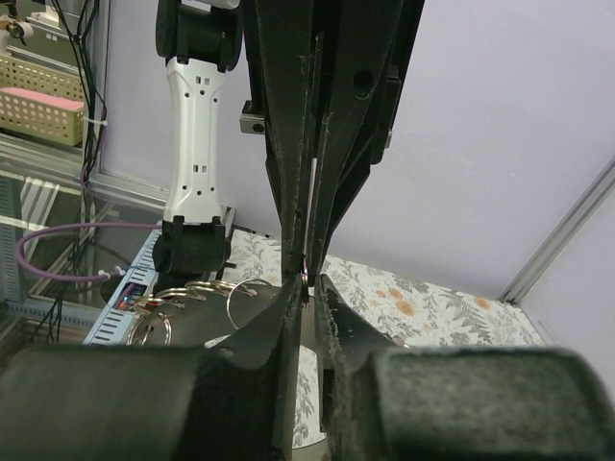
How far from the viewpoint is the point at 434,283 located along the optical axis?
0.938 m

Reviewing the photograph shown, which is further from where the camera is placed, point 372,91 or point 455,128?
point 455,128

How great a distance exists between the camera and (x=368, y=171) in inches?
7.57

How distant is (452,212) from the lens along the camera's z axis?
83.2 centimetres

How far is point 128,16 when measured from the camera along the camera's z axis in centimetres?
61.6

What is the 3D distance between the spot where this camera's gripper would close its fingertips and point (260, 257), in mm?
571

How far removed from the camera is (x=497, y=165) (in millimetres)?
774

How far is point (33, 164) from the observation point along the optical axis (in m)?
0.707

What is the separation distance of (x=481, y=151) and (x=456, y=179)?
0.072 meters

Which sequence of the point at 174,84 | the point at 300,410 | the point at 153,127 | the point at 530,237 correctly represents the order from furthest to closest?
the point at 530,237 > the point at 153,127 > the point at 300,410 > the point at 174,84

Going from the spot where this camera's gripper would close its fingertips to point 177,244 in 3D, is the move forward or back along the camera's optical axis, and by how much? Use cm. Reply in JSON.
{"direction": "forward", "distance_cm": 30.4}

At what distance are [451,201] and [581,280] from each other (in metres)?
0.323

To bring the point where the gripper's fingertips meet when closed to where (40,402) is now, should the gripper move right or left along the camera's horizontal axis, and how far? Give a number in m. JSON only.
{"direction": "left", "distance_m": 0.022}

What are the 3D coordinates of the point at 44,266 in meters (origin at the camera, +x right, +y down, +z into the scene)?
(-0.381, 0.045, 0.532)

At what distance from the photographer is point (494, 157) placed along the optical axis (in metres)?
0.765

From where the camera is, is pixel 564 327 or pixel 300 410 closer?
pixel 300 410

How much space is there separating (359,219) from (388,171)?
12.5 cm

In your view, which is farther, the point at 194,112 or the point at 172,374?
the point at 194,112

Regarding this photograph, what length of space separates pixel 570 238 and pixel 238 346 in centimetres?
97.5

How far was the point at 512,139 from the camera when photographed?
0.745 metres

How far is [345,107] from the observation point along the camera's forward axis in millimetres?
139

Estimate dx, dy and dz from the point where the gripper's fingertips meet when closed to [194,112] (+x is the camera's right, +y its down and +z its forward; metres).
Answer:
(-0.138, -0.164, 0.296)

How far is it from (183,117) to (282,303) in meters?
0.394

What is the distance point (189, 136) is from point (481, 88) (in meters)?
0.545

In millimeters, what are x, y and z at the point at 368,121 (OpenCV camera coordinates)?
(26, -51, 170)

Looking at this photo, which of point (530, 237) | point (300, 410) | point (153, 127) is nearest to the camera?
point (300, 410)

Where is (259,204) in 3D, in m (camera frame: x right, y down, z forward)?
(-0.110, -0.067, 0.817)
